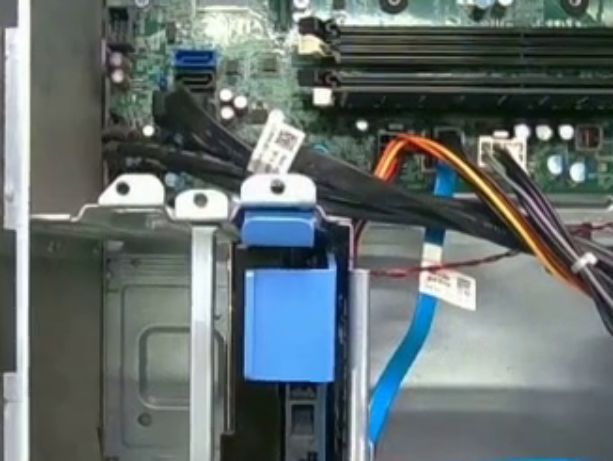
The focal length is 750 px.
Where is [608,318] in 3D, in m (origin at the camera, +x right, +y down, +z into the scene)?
(0.106, 0.031, 0.264)

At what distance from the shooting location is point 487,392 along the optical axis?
13.10 inches

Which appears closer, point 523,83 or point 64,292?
point 64,292

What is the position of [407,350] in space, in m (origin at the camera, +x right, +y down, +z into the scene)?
(0.035, 0.043, 0.264)

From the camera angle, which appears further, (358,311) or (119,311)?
(119,311)

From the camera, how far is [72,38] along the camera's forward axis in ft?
0.860

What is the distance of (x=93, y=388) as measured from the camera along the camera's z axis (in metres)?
0.305

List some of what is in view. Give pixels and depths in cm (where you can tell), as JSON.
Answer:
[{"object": "black cables", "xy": [226, 151]}, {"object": "upright disk", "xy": [290, 322], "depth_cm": 17.4}]

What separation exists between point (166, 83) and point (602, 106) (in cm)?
17.9

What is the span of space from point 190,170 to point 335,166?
53mm

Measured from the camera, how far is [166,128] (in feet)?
0.939

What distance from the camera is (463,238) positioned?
27.4 cm

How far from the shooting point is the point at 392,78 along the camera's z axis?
1.026 ft

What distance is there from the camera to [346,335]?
187mm

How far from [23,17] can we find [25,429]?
0.303 feet

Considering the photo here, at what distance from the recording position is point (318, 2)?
1.056 ft

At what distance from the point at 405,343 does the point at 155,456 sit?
0.132 metres

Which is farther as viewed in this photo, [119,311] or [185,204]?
[119,311]
